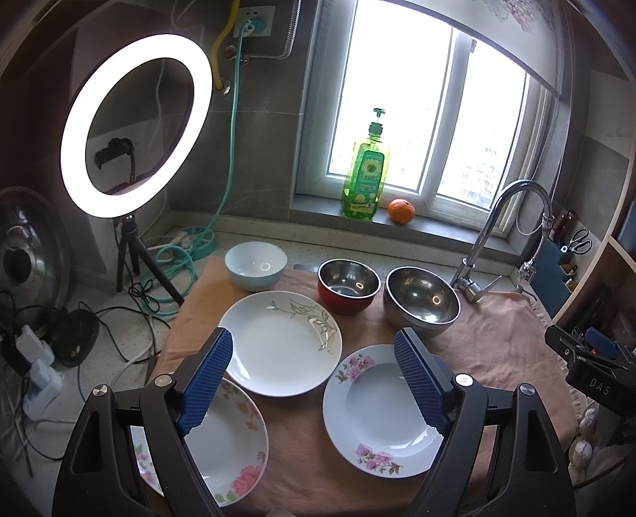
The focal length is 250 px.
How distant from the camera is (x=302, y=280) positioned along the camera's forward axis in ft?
1.567

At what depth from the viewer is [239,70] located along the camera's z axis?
1.295ft

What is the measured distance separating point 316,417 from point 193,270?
0.365 metres

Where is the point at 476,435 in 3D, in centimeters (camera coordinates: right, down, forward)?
(4.7, 5.0, 4.5)

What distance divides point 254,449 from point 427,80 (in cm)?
86.8

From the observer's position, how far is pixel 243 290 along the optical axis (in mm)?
431

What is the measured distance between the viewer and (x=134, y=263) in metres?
0.412

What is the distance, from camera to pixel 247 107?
1.483 ft

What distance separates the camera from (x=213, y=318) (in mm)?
368

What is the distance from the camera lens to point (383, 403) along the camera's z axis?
28.6cm

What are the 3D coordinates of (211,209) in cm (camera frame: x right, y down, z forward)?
(-27.8, -14.7, 61.5)

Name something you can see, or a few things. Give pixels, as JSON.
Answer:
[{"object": "ring light", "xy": [137, 123]}]

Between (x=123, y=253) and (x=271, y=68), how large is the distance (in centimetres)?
47.9

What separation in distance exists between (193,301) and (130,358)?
0.161 metres

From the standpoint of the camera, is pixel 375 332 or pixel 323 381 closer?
pixel 323 381

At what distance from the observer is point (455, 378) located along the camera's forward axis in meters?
0.071

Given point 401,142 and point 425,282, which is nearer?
point 425,282
